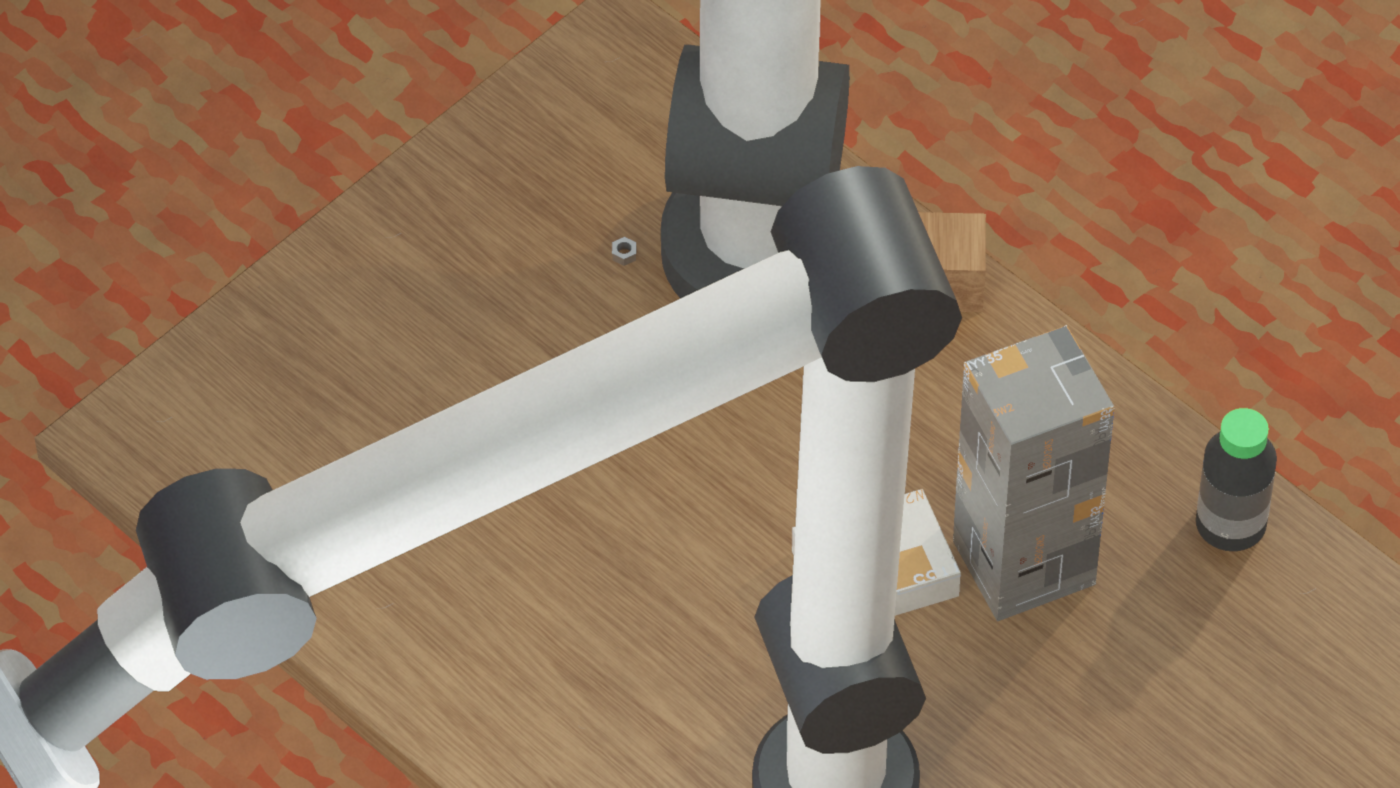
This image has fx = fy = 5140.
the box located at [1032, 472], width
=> roughly 0.10 m
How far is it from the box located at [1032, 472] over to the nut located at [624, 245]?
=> Approximately 0.42 m.
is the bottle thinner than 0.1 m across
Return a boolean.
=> true
